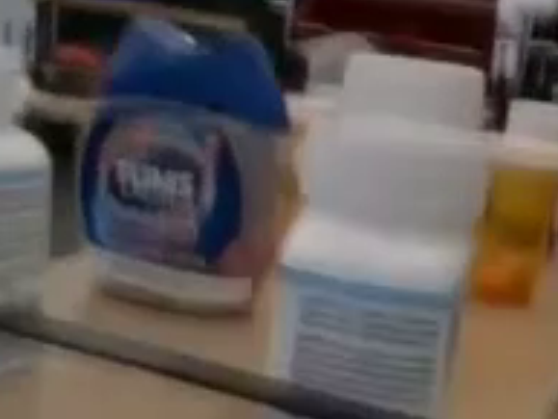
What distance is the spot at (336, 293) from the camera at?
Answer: 18.1 cm
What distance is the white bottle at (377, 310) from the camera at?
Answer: 17.9 cm
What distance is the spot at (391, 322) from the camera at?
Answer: 17.9 cm
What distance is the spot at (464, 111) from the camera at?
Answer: 27.3 cm
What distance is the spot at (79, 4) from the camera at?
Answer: 472.1 cm
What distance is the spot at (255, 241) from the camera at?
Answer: 31.8 cm
